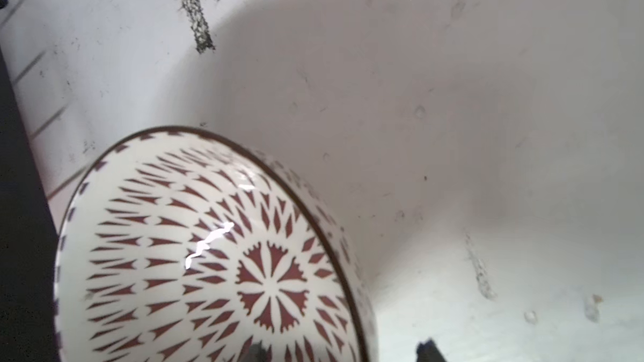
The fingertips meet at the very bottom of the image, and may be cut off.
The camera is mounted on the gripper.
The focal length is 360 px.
the white lattice-patterned bowl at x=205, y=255 left-right relation to gripper - Left.
distance camera to the white lattice-patterned bowl - 6 in.
